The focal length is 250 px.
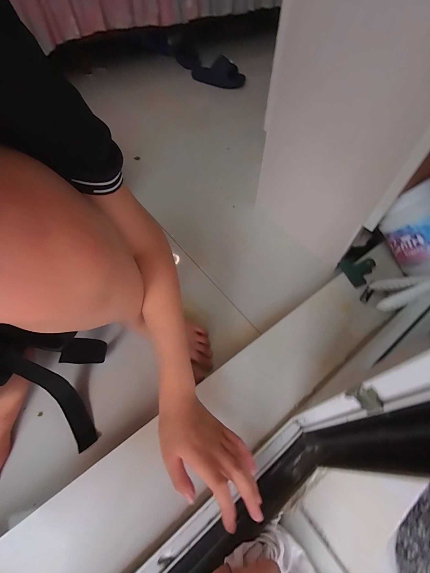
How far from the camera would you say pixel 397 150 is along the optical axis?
45.9 centimetres

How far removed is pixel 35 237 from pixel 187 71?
5.102ft

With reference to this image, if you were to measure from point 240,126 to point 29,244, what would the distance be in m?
1.00

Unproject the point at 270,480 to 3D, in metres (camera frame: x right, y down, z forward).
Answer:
(0.068, 0.240, 0.309)

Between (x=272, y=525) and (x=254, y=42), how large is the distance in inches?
74.07

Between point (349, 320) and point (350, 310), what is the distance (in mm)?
21

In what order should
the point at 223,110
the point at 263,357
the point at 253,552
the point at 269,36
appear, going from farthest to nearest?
the point at 269,36, the point at 223,110, the point at 263,357, the point at 253,552

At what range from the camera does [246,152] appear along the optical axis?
84.2cm

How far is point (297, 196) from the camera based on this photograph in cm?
70.9

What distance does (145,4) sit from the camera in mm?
1045

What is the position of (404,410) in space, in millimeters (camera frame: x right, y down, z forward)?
(122, 80, 161)

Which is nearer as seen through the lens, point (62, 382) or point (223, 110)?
point (62, 382)

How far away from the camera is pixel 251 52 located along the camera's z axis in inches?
53.66

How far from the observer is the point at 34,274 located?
0.429ft

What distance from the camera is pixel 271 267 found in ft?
2.00

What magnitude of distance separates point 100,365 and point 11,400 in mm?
139

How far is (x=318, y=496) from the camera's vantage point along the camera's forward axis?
1.055ft

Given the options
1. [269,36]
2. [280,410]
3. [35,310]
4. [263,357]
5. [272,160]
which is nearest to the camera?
[35,310]

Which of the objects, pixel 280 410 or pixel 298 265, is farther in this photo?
pixel 298 265

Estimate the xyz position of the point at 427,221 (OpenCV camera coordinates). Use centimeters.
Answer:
(35.5, -10.9, 41.8)

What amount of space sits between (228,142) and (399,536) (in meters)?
1.03

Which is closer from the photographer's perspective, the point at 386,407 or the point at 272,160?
the point at 386,407

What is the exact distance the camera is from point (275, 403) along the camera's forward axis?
0.38m
